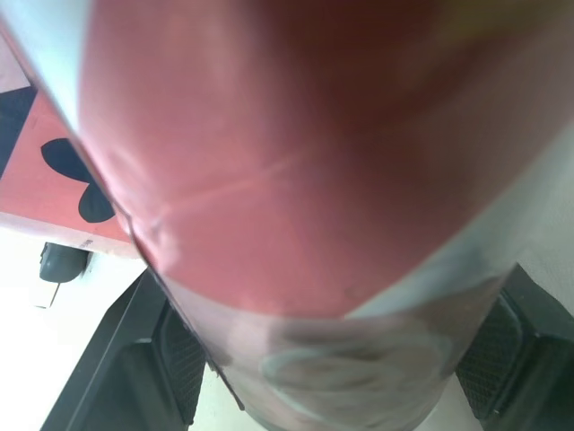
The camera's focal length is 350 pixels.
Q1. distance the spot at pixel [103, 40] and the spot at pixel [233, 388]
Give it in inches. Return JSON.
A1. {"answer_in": 2.6}

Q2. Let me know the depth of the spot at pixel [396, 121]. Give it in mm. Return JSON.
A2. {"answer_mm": 43}

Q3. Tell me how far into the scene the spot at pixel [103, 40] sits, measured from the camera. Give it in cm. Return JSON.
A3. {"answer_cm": 4.1}

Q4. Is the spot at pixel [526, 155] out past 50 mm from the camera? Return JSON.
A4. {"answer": true}

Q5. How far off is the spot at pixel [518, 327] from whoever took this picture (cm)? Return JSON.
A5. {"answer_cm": 5.9}

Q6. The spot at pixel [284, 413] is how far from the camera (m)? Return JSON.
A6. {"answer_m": 0.067}

